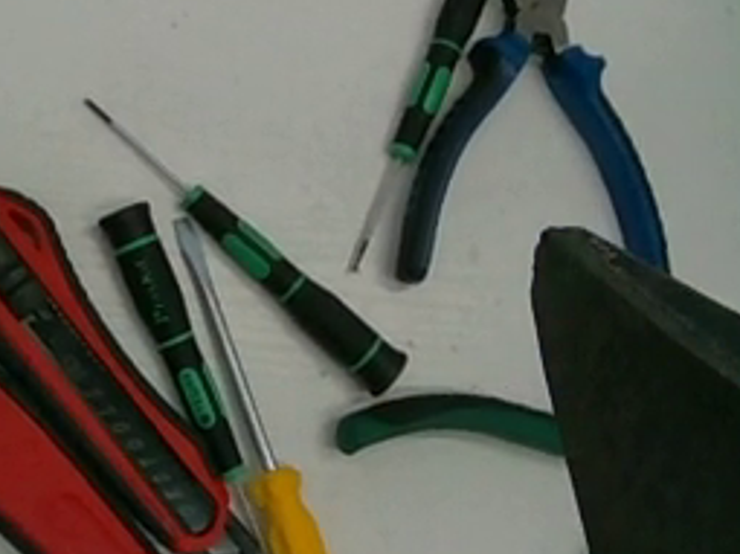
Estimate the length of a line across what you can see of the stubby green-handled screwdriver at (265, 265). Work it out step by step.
Physical size ≈ 14.4 cm
Endpoints: (86, 103), (394, 381)
Size in the image = √((394 - 86)² + (381 - 103)²) = 415 px
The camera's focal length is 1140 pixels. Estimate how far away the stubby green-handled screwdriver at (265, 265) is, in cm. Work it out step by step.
Distance from the camera = focal length × physical size / size in the image = 1140 × 14.4 / 415 = 39.6 cm
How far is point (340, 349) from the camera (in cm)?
39.3
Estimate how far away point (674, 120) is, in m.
0.480
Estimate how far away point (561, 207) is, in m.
0.449
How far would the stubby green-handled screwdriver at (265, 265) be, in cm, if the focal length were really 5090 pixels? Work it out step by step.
Distance from the camera = focal length × physical size / size in the image = 5090 × 14.4 / 415 = 176.6 cm
